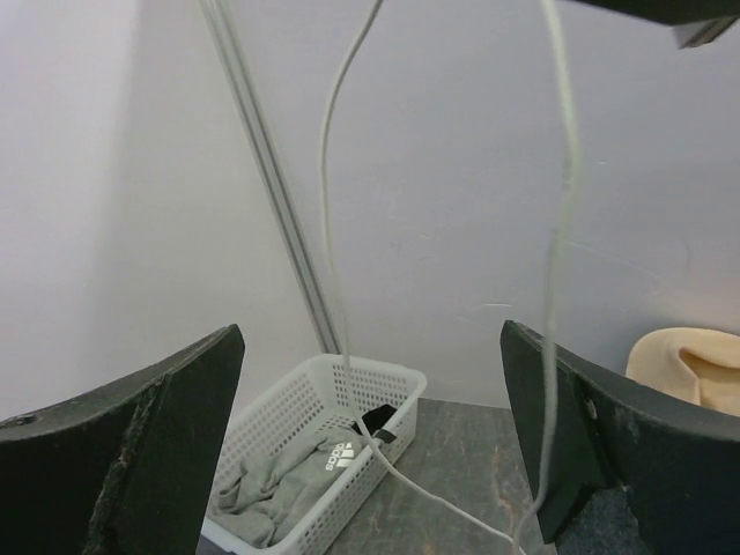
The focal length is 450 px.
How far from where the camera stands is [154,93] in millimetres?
647

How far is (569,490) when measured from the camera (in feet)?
0.316

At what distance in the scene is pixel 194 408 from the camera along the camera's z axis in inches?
4.25

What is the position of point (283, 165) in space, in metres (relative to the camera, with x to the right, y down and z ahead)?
(-0.165, -0.201, 0.804)

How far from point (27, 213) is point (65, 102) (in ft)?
0.486

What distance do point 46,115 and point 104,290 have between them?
0.222 metres

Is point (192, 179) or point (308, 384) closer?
point (192, 179)

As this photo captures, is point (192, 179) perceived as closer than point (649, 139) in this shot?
No

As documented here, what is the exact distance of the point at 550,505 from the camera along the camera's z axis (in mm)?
107

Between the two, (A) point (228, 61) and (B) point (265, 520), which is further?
(A) point (228, 61)

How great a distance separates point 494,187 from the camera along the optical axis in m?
0.637

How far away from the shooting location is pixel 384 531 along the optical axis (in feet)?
1.912

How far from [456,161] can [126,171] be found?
0.458 meters

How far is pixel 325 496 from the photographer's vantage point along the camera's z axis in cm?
52.6

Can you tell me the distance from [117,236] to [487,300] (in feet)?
1.781

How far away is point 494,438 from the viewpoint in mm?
681

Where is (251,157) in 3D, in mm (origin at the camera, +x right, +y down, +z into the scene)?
(-219, -212, 789)
